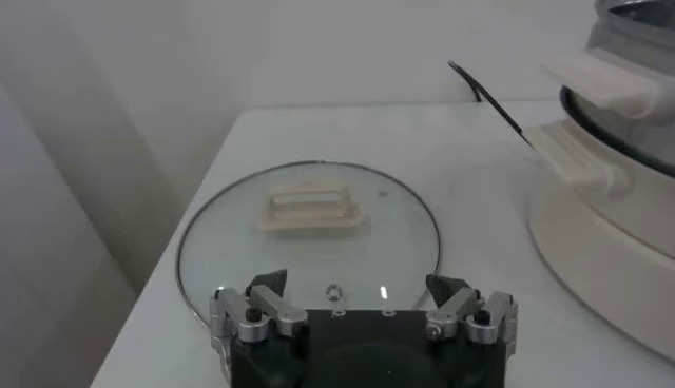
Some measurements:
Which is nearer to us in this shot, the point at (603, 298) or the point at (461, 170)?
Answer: point at (603, 298)
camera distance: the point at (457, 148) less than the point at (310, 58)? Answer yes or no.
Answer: yes
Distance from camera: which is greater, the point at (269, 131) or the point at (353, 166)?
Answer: point at (269, 131)
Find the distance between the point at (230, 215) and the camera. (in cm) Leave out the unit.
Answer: 39.9
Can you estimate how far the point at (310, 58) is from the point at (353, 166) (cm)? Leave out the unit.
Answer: 23.6
